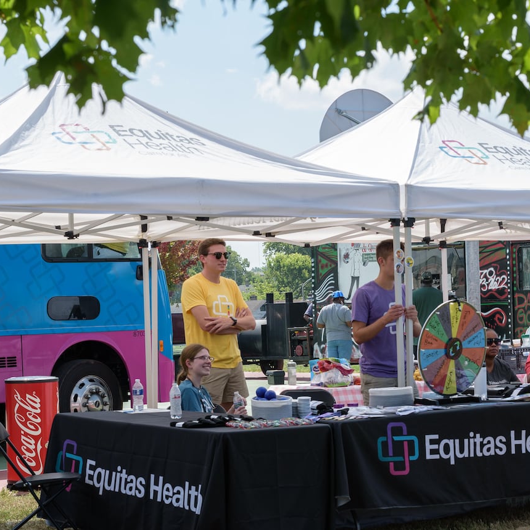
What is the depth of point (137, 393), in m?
6.865
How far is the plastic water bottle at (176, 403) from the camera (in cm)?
599.2
